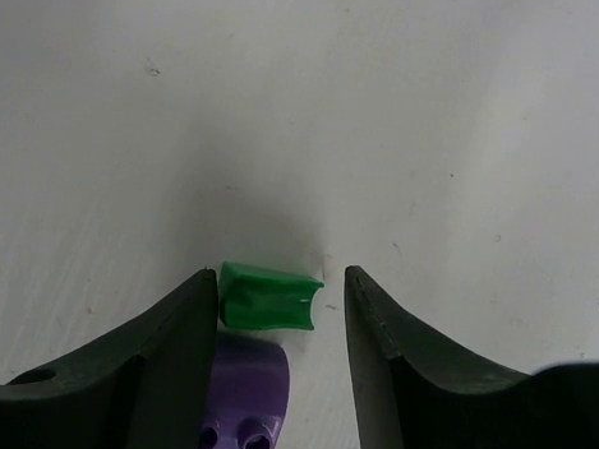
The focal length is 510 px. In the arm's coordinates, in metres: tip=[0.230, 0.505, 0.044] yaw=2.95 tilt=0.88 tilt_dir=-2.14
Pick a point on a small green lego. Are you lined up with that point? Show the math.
Small green lego: at (265, 300)
Where the gripper would land if lowered straight down: (278, 279)
Gap right in the picture ≈ -0.005 m
Gap up in the picture ≈ -0.006 m
Picture right, in the arm's axes = (cos(yaw), sin(yaw)) = (cos(2.95), sin(2.95)) = (-0.982, 0.190)
Picture up, in the arm's axes = (-sin(yaw), cos(yaw)) = (-0.190, -0.982)
Move = gap right · picture right + gap up · picture up = -0.005 · (-0.982, 0.190) + (-0.006) · (-0.190, -0.982) = (0.006, 0.005) m
Goal = tip + move = (0.230, 0.505) + (0.006, 0.005) = (0.236, 0.510) m
Distance to move = √(0.006² + 0.005²) = 0.008 m
Lined up (within 0.02 m)? 0.008 < 0.02, so yes
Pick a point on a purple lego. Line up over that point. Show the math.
Purple lego: at (247, 417)
Where the gripper would land if lowered straight down: (278, 279)
Gap right in the picture ≈ -0.013 m
Gap up in the picture ≈ -0.038 m
Picture right, in the arm's axes = (cos(yaw), sin(yaw)) = (cos(2.95), sin(2.95)) = (-0.982, 0.190)
Picture up, in the arm's axes = (-sin(yaw), cos(yaw)) = (-0.190, -0.982)
Move = gap right · picture right + gap up · picture up = -0.013 · (-0.982, 0.190) + (-0.038) · (-0.190, -0.982) = (0.020, 0.035) m
Goal = tip + move = (0.230, 0.505) + (0.020, 0.035) = (0.250, 0.540) m
Distance to move = √(0.020² + 0.035²) = 0.040 m
Lined up before the move (within 0.02 m)? 0.040 ≥ 0.02, so no
